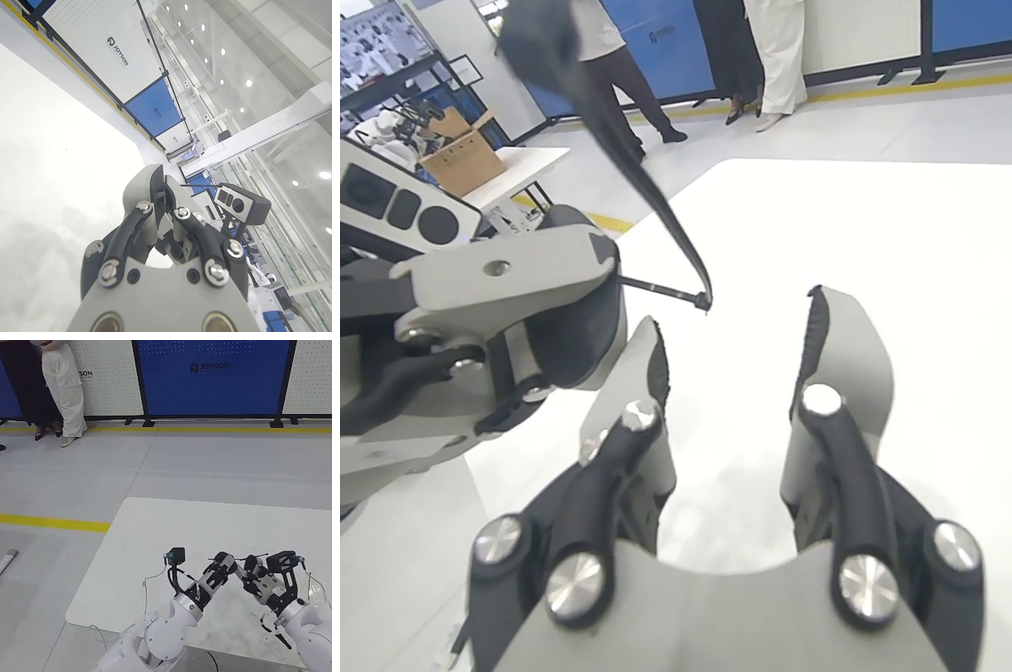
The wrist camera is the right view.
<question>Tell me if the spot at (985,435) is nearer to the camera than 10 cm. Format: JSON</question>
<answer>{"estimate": false}</answer>
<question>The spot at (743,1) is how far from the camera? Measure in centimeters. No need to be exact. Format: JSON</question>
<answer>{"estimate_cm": 208}</answer>
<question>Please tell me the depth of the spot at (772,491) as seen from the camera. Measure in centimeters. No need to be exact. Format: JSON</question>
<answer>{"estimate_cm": 25}</answer>
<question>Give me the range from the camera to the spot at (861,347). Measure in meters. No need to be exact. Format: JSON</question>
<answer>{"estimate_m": 0.09}</answer>
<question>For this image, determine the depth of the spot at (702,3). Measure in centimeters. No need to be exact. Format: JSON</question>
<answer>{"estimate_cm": 220}</answer>
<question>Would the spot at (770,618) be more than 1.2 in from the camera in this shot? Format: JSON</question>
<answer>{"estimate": true}</answer>
